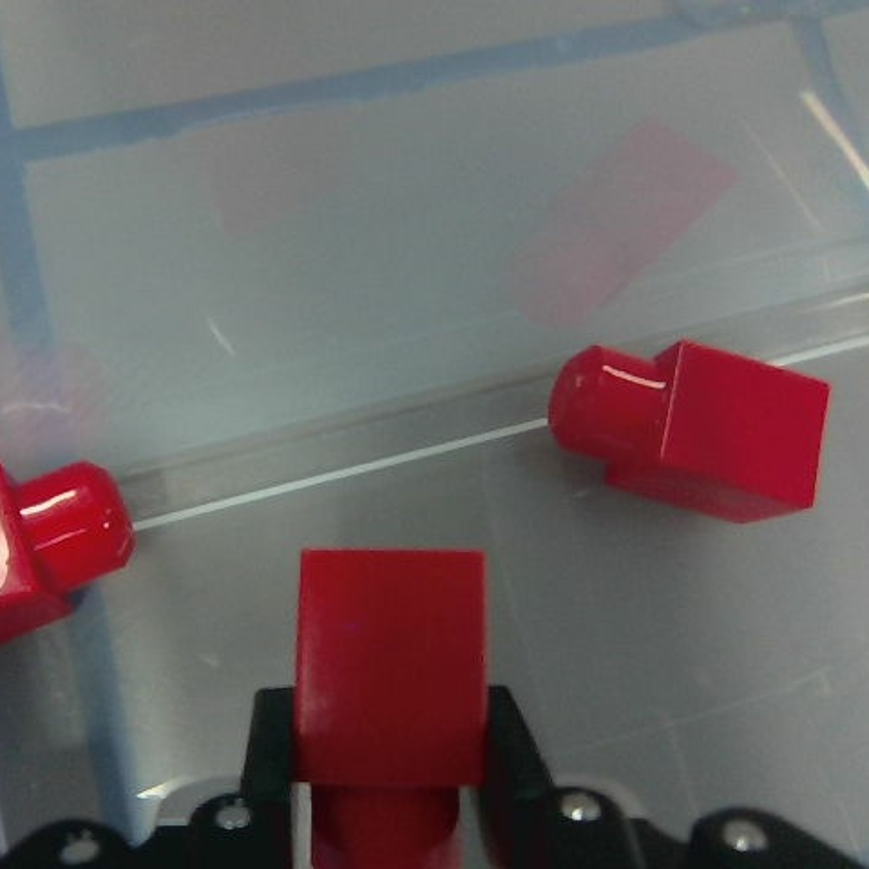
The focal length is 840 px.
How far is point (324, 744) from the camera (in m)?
0.13
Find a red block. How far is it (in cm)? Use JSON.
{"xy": [706, 429], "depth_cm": 18.9}
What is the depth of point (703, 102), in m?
0.25
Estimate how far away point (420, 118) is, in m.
0.24
